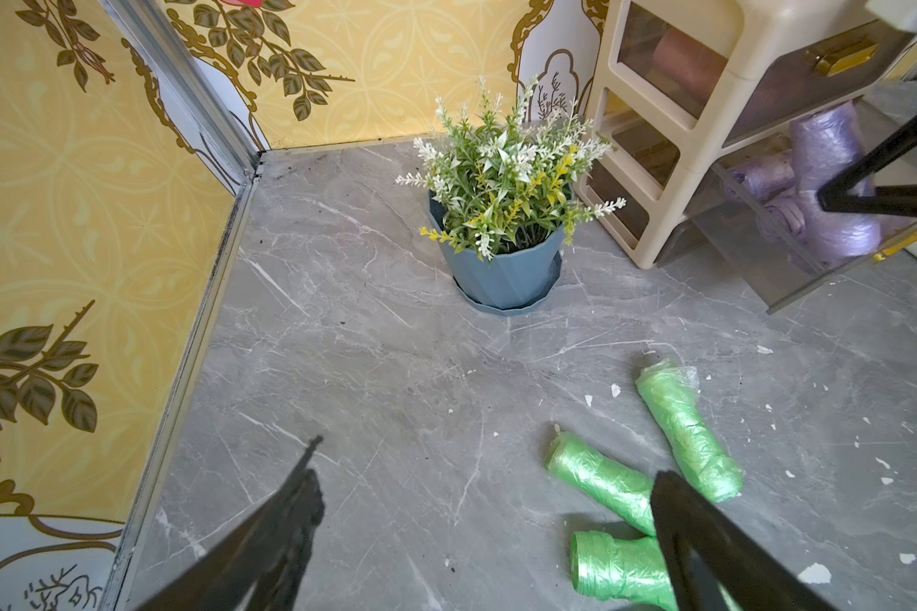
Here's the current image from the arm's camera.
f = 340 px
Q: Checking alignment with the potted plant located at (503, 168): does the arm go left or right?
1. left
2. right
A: 2.
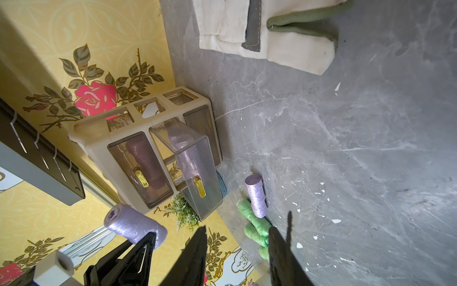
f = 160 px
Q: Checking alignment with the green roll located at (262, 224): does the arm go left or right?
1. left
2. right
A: 2.
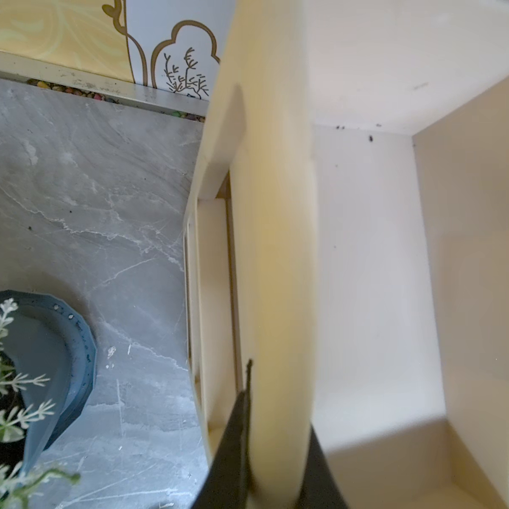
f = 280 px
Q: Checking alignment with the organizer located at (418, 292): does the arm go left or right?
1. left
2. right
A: 2.
